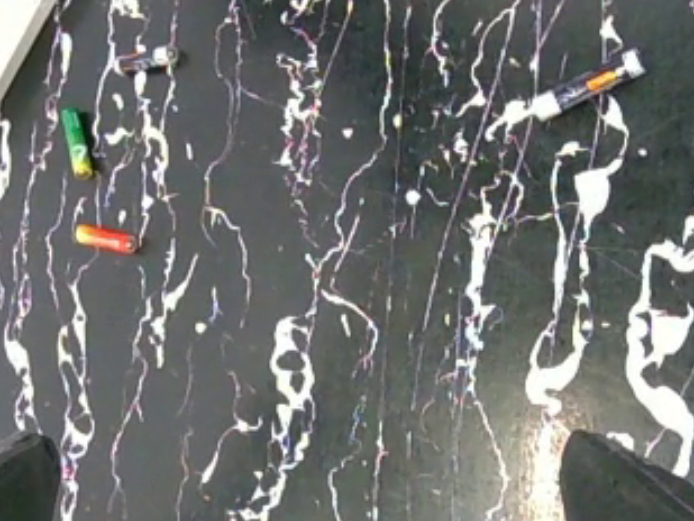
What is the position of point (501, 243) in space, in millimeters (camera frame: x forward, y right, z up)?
(364, 63, 6)

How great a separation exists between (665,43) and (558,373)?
0.130 m

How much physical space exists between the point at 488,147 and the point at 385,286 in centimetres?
7.4

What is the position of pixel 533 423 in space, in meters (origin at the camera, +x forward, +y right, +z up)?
(0.346, 0.073, -0.065)

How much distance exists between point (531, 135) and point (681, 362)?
10.8 centimetres

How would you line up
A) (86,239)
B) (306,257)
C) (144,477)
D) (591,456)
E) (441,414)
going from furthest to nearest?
(86,239) → (144,477) → (306,257) → (441,414) → (591,456)

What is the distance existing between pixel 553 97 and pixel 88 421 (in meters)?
0.311

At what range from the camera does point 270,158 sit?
441mm

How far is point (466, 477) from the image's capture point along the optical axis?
1.176 ft

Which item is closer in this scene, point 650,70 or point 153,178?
point 650,70

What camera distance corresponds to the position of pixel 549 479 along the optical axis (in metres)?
0.339

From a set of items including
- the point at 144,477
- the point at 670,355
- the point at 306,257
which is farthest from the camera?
the point at 144,477

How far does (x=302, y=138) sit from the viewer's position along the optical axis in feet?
1.415

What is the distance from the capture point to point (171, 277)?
47.0cm

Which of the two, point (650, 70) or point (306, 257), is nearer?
point (650, 70)

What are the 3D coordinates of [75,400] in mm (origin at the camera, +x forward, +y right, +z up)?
(503, -159, -82)

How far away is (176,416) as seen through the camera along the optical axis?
45.5cm

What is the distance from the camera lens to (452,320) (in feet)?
1.222

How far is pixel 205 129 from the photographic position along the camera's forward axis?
1.538ft

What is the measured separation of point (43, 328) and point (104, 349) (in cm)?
5.8

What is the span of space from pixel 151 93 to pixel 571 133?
9.73 inches

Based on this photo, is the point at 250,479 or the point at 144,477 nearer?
the point at 250,479

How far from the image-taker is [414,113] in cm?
39.7
